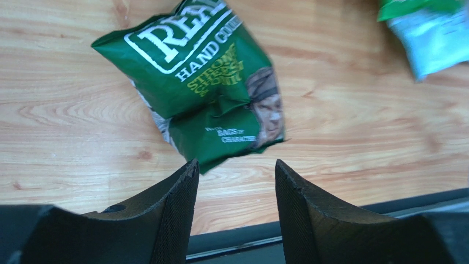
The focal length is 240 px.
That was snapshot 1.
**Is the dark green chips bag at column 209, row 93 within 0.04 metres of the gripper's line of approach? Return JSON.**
{"value": false}

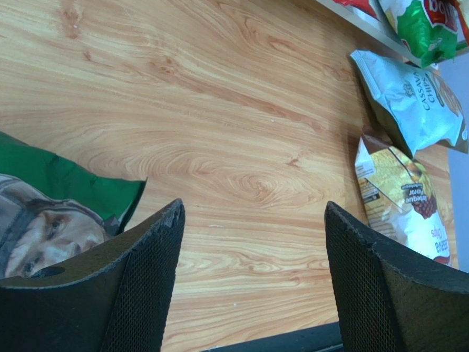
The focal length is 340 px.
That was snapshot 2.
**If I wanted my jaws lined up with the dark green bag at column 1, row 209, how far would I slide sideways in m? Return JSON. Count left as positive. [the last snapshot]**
{"left_m": 0.140}

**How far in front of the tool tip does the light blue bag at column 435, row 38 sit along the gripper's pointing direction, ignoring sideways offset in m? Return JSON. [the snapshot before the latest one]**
{"value_m": 0.272}

